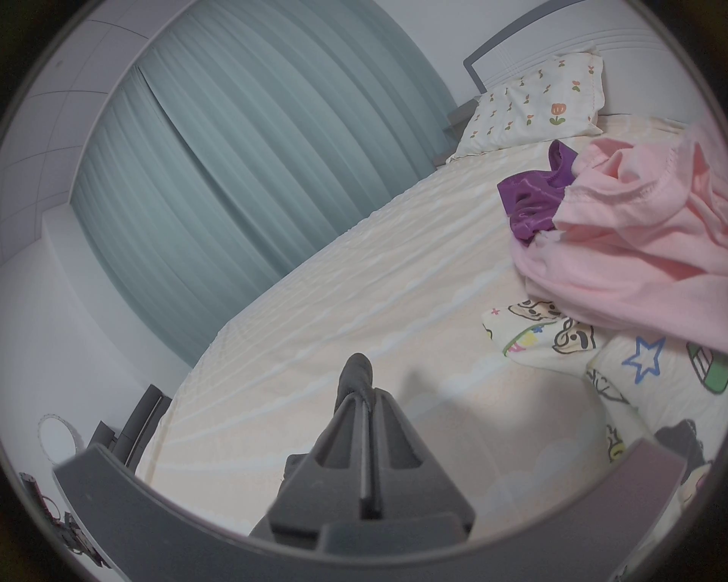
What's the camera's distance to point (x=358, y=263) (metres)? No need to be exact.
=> 0.45
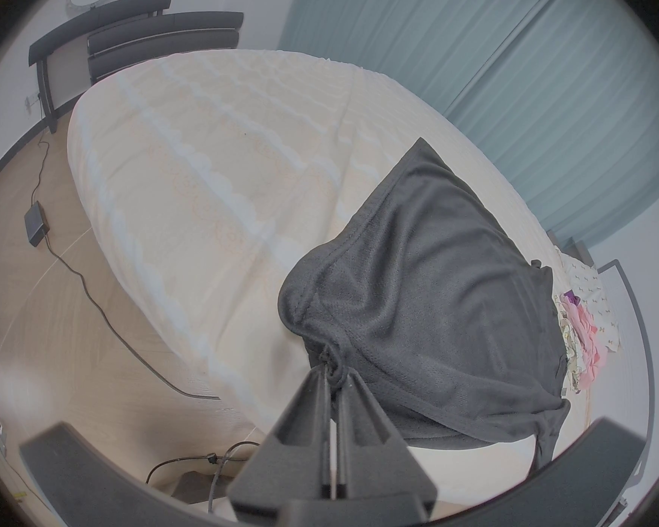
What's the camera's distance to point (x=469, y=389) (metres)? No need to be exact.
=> 0.11
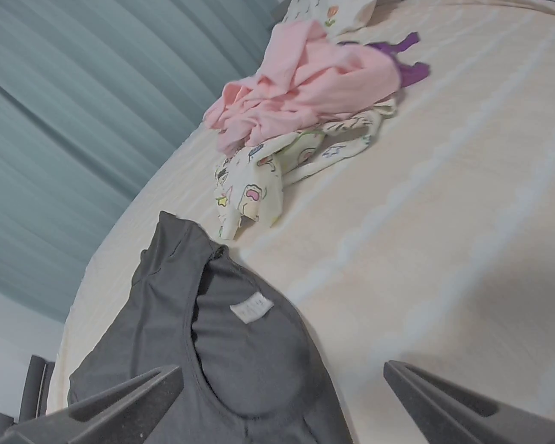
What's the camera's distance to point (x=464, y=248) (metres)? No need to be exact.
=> 0.11
